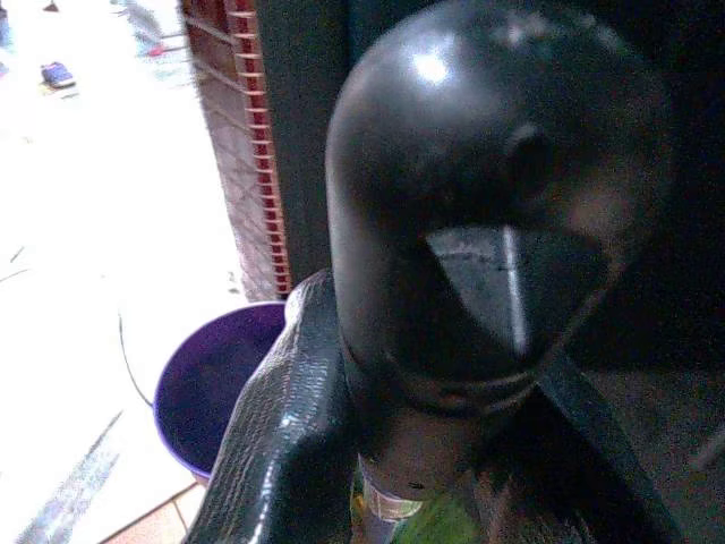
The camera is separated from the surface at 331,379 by 6 centimeters.
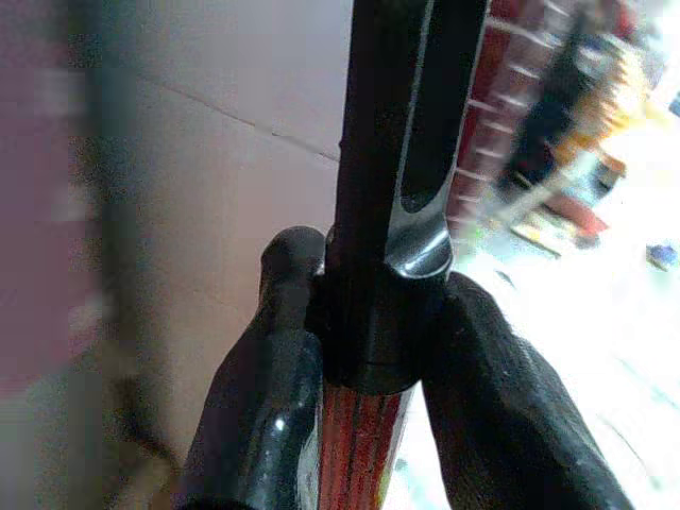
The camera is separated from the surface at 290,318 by 7 centimeters.
